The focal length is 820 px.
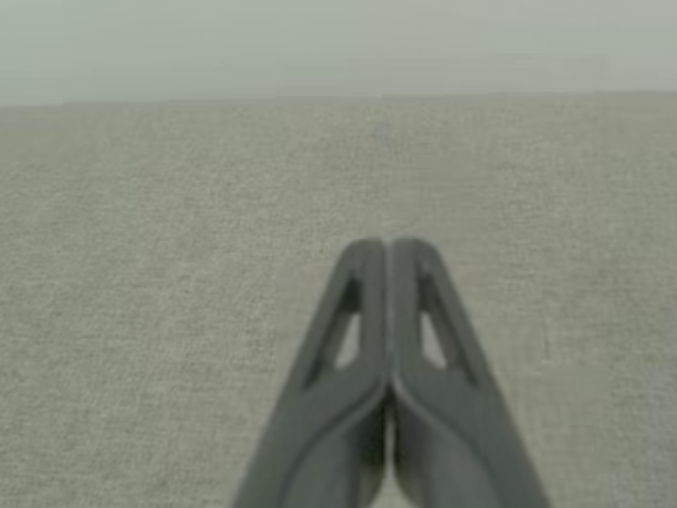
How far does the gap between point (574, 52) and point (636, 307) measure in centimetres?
39.4

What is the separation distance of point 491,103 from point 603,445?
0.881 ft

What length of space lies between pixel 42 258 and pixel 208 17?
36.7 cm

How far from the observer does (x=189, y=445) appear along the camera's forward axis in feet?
0.95

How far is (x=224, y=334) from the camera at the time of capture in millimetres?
333

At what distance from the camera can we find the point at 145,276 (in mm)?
370

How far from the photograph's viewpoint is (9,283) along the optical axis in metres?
0.38

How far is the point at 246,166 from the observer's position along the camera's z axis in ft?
1.47

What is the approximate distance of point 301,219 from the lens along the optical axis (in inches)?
15.65

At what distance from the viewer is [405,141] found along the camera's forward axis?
457 mm

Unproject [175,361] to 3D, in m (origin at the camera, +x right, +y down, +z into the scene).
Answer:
(-0.064, 0.041, 0.325)

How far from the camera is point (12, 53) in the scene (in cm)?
74.8

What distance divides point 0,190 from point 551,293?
30.1 centimetres

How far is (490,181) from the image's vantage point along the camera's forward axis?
1.353 feet

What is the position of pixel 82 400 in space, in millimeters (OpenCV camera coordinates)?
(-96, 55, 313)

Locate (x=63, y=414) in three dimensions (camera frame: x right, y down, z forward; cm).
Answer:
(-10.1, 5.9, 30.8)

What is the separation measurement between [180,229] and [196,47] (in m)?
0.36
